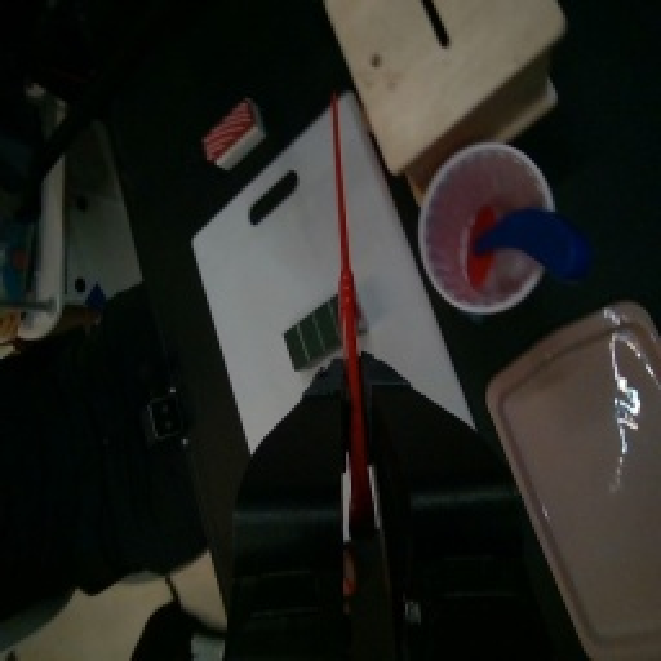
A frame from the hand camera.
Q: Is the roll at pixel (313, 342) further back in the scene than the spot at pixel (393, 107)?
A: yes
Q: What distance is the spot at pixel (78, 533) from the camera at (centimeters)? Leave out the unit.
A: 73.2
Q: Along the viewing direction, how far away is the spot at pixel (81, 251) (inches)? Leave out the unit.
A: 55.4
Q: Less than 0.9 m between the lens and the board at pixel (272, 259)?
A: yes
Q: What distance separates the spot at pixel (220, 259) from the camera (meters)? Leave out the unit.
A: 0.550
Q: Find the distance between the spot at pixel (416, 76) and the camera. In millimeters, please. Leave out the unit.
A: 344
